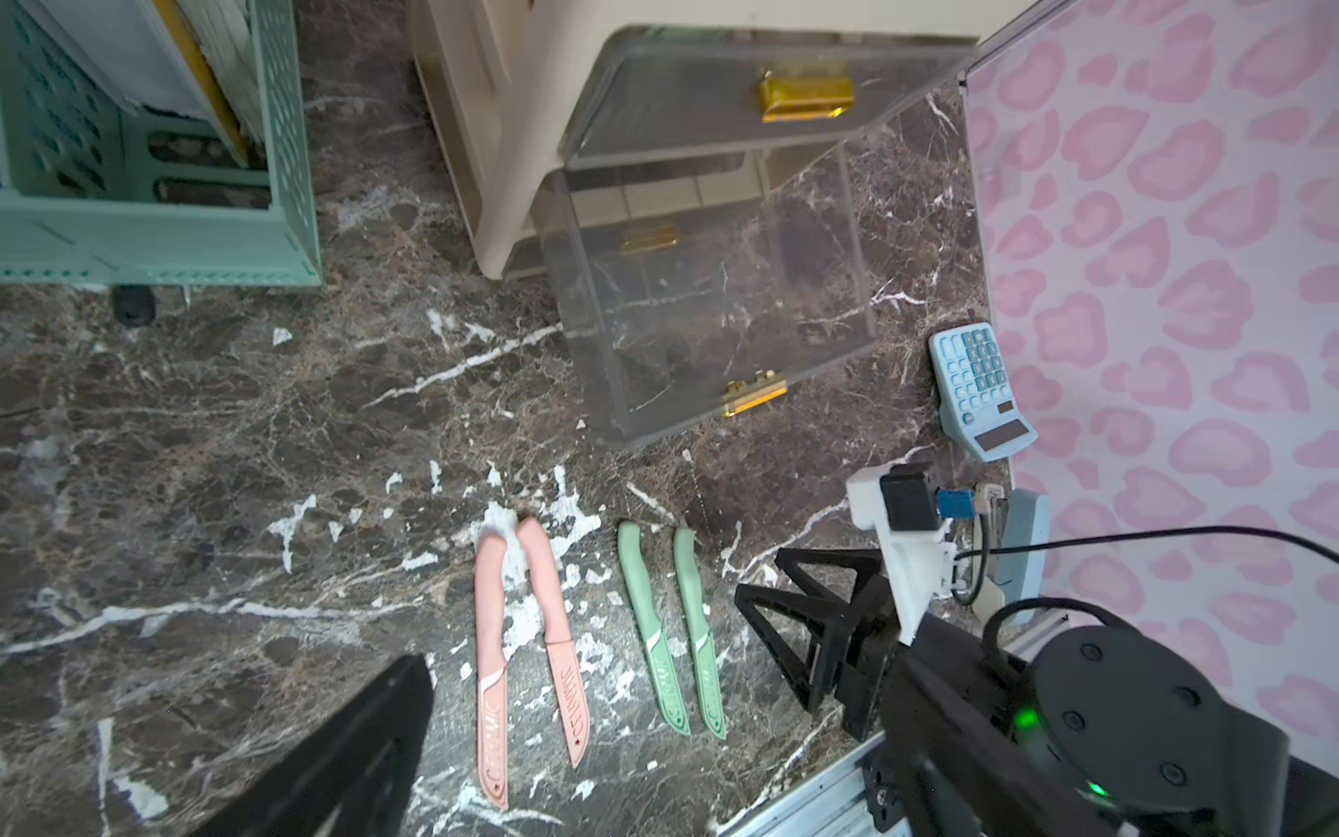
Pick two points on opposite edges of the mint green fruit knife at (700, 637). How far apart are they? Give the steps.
Actual span ≈ 16.9 cm
Edges: (681, 527), (717, 737)
Span in the image = √((717 - 681)² + (737 - 527)²) = 213 px
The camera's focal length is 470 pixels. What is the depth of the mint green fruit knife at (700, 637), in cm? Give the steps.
Depth = focal length · actual span / span in the image = 470 · 16.9 / 213 = 37.3 cm
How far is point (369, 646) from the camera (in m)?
0.29
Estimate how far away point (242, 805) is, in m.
0.06
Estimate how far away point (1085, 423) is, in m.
0.62
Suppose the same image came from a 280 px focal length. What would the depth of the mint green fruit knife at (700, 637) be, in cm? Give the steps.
Depth = focal length · actual span / span in the image = 280 · 16.9 / 213 = 22.2 cm
